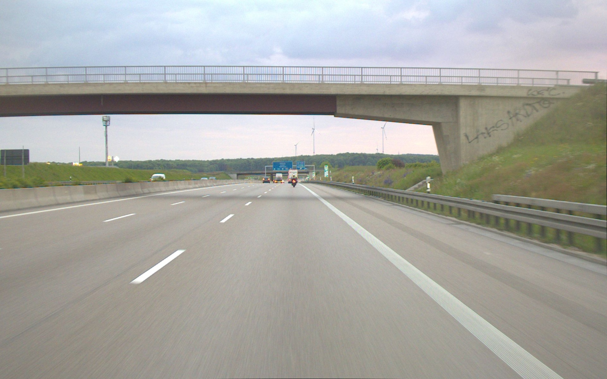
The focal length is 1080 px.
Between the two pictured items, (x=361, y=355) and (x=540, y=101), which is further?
(x=540, y=101)

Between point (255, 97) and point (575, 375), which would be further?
point (255, 97)

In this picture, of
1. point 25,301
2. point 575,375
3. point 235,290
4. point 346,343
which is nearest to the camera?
point 575,375

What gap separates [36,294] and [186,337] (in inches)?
156

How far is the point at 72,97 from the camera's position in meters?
67.6

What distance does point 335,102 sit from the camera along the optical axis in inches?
2666

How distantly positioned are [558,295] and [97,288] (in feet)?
19.2

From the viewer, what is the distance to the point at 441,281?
15224 millimetres

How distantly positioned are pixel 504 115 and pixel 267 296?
55.1 m

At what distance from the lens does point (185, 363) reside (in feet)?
28.1

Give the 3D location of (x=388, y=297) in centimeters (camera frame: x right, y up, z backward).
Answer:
(107, -137, -1338)

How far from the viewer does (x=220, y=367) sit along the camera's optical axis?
8458 millimetres

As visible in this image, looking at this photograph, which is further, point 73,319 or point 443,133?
point 443,133

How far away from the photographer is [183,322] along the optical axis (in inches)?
432

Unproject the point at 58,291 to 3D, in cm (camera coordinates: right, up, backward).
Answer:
(-303, -132, -1351)

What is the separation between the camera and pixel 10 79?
7292 centimetres

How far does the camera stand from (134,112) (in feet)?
234

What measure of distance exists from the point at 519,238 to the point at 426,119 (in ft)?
142

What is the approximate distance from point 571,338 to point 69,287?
6.91 metres

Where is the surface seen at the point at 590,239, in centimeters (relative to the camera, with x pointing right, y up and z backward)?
(574, -106, -2151)

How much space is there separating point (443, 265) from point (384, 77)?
4923 cm

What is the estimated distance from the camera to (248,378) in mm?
7974

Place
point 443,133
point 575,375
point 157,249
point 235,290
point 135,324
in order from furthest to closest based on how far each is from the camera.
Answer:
point 443,133 > point 157,249 > point 235,290 > point 135,324 > point 575,375
